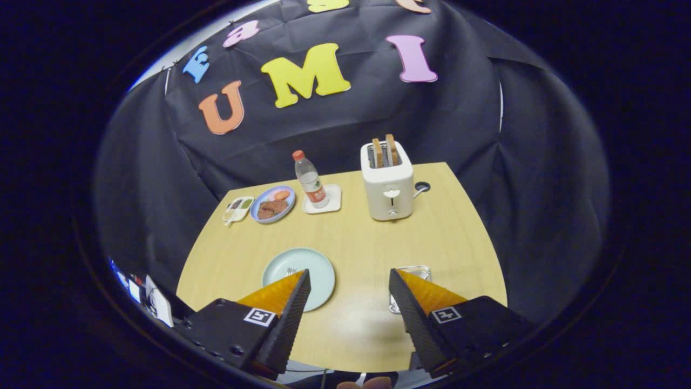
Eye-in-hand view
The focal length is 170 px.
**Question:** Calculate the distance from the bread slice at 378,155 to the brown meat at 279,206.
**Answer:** 16 inches

